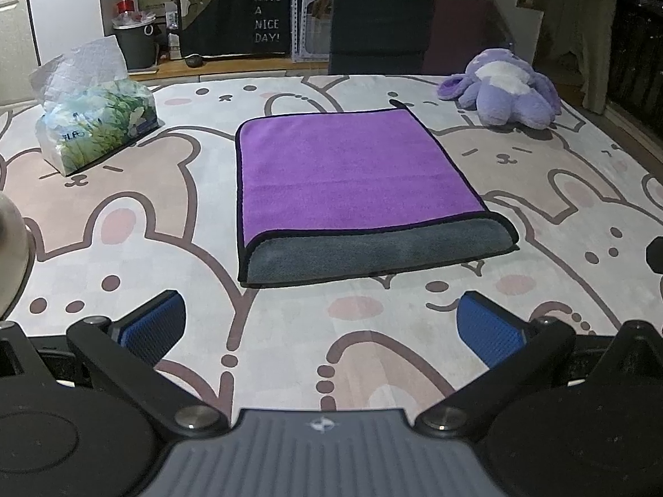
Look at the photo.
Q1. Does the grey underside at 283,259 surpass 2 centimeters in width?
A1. Yes

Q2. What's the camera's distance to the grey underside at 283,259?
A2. 38.7 centimeters

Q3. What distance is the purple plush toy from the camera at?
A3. 66.6 centimeters

